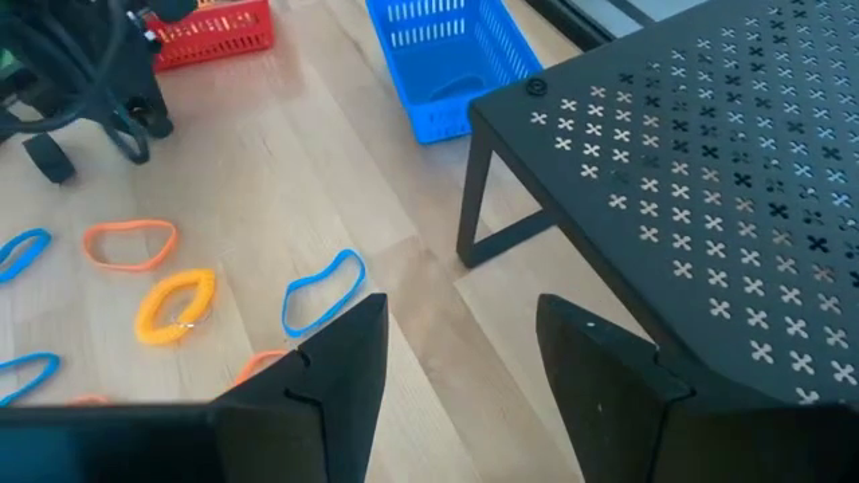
what's the in-plane offset to the red tray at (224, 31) from the tool tip's line
Use millimetres. Use a full sentence. -> Relative to where the gripper currently aims, the red tray lies 205 mm left and 96 mm up.
find the forward offset of the red tray from the fingertips along the tool axis
Use millimetres. Use a full sentence. -> Along where the gripper points, the separation between its tips and the red tray is 357 mm.
